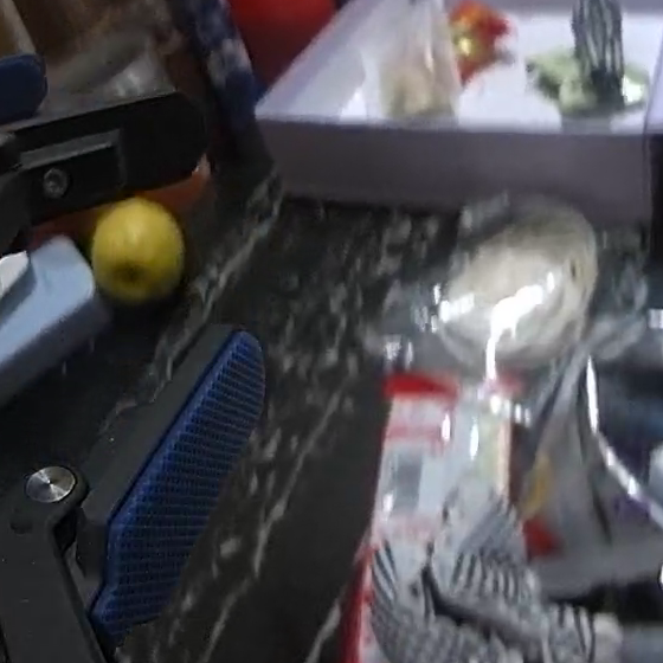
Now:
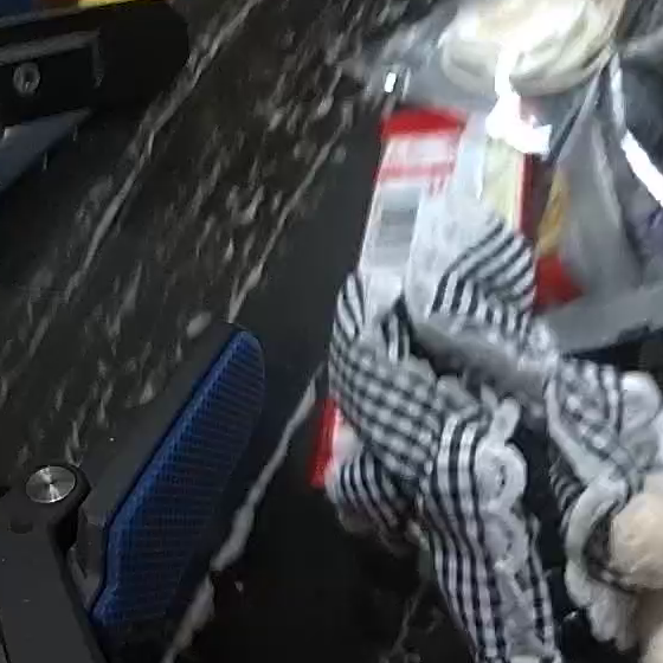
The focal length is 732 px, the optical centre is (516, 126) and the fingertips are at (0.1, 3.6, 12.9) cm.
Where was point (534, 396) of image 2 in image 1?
[533, 649]
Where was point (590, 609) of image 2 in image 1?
out of view
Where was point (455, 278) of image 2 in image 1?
[469, 555]
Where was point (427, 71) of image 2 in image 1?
[427, 344]
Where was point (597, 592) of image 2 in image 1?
out of view
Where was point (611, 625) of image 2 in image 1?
out of view
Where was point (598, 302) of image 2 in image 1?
[574, 559]
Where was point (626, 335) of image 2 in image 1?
[597, 585]
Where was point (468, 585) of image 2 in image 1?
out of view
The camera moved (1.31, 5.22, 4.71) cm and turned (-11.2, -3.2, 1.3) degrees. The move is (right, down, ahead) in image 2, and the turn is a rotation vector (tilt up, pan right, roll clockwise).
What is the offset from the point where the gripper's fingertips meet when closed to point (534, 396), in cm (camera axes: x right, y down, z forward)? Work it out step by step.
Same point in image 1: (533, 649)
Lens distortion: too large to triangulate
Depth by eye: about 13.0 cm
Right of the camera: about 0.3 cm
Down from the camera: about 5.0 cm
Offset = (right, down, depth) - fingertips = (0.3, 5.0, 13.0) - (0.1, 3.6, 12.9) = (0.2, 1.4, 0.1) cm
Is that point where the fingertips would close? maybe
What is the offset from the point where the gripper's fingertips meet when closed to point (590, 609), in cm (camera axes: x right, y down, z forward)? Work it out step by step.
Same point in image 1: out of view, so can't triangulate
Depth by eye: about 11.0 cm
Right of the camera: about 1.3 cm
Down from the camera: about 8.6 cm
Offset = (right, down, depth) - fingertips = (1.3, 8.6, 11.0) - (0.1, 3.6, 12.9) = (1.2, 5.0, -1.9) cm
Is that point where the fingertips would close? no
